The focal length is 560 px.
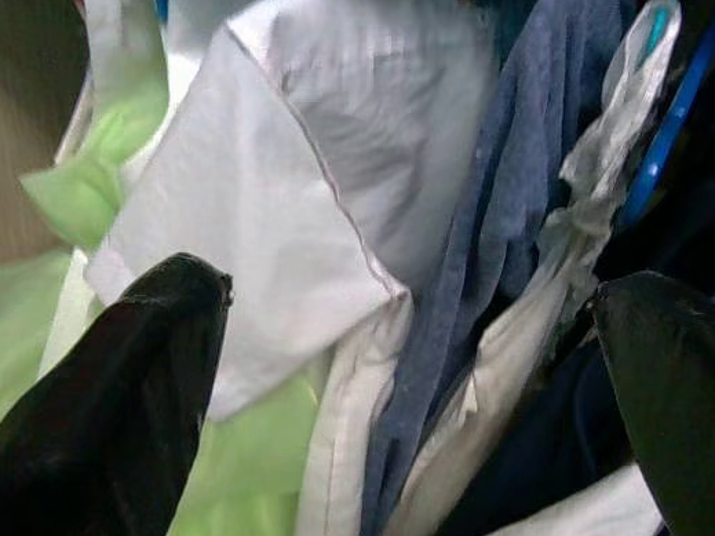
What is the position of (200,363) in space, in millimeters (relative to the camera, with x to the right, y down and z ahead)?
(-25, 15, 88)

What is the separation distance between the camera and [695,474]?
74 millimetres

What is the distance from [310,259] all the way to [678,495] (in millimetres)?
200

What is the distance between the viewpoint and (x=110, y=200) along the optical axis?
34.1 centimetres

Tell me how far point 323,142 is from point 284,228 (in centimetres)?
5.0

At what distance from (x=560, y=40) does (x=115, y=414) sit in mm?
199

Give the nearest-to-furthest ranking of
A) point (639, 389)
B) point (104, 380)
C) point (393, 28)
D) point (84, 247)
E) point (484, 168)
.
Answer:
point (104, 380)
point (639, 389)
point (484, 168)
point (393, 28)
point (84, 247)

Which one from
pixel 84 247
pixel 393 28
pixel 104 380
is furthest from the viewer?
pixel 84 247

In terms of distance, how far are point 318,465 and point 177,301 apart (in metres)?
0.269

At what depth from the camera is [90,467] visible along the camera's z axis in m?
0.057

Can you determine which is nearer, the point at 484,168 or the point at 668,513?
the point at 668,513

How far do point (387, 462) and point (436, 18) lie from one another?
0.253 meters

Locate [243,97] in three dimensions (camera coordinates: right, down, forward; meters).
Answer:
(-0.051, -0.075, 0.243)

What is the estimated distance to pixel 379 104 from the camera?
0.292 meters

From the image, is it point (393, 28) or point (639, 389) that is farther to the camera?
point (393, 28)

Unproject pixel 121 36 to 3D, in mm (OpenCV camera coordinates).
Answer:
(-131, -128, 303)

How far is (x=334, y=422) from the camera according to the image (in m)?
0.319

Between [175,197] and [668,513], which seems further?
[175,197]

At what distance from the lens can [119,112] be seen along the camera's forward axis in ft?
1.068

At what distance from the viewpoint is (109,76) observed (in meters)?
0.317

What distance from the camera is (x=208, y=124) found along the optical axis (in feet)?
0.819

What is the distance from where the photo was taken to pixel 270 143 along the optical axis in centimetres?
24.7

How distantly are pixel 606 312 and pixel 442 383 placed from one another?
212 mm
